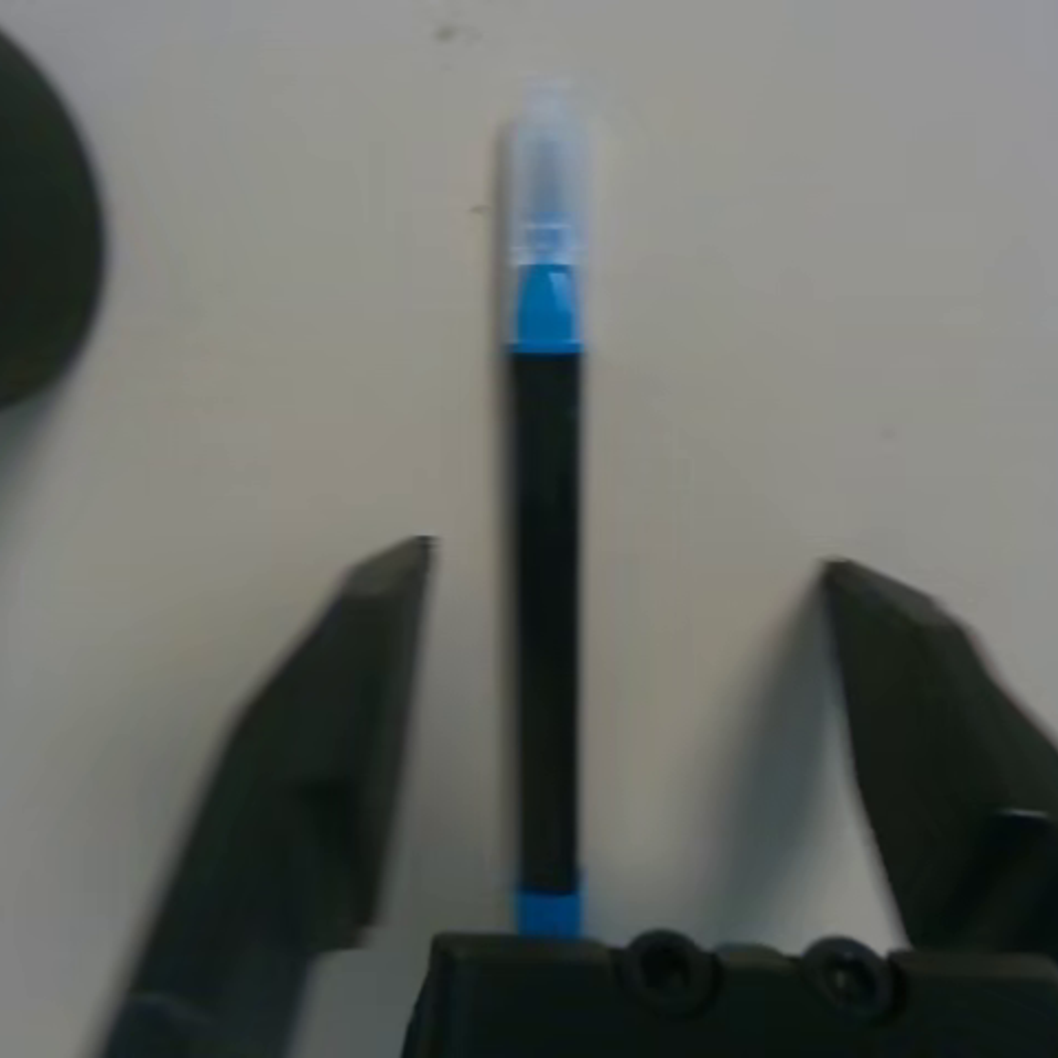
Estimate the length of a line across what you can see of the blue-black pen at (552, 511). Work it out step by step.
Actual size: about 1.1 cm
Edges: (512, 511), (578, 511)
Apparent size = 578 - 512 = 66 px
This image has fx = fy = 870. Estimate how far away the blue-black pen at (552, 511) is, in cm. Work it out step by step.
Distance = focal length * actual size / apparent size = 870 * 1.1 / 66 = 14.5 cm
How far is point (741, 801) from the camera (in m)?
0.148
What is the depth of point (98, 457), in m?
0.155
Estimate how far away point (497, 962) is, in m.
0.061
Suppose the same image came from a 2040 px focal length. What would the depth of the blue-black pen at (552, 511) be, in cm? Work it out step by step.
Distance = focal length * actual size / apparent size = 2040 * 1.1 / 66 = 34.0 cm
